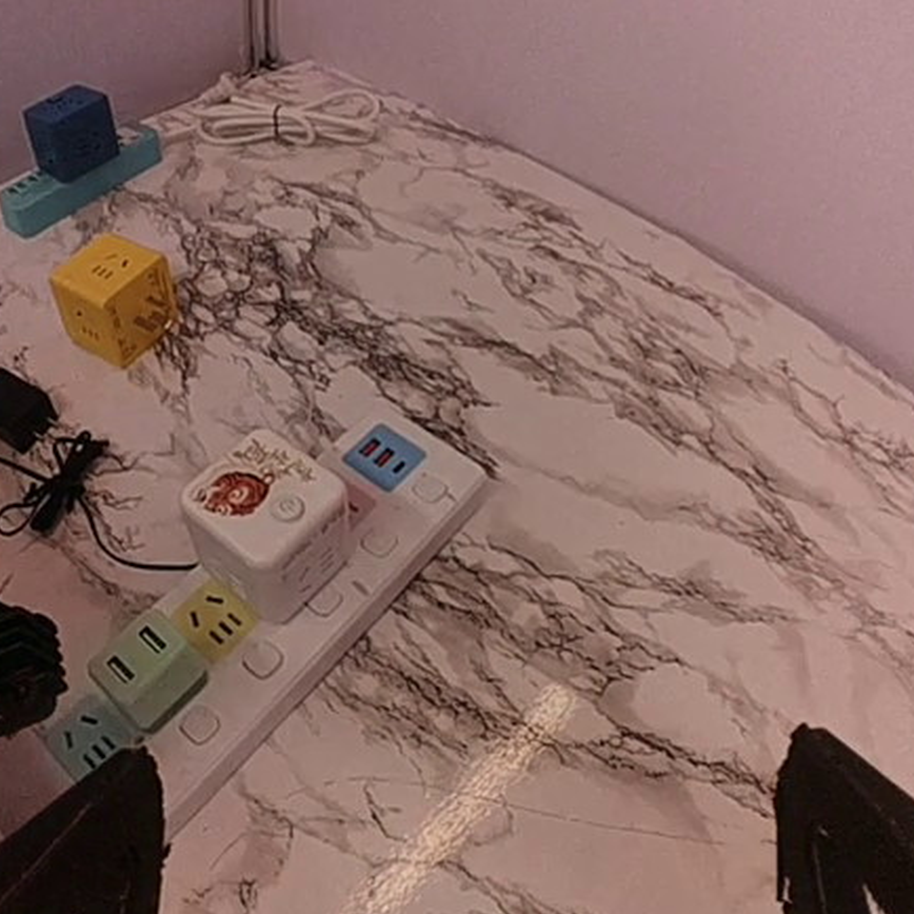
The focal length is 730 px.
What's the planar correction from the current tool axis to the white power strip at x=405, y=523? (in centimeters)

2.5 centimetres to the left; 11.4 centimetres down

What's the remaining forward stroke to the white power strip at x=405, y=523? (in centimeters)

24.4 centimetres

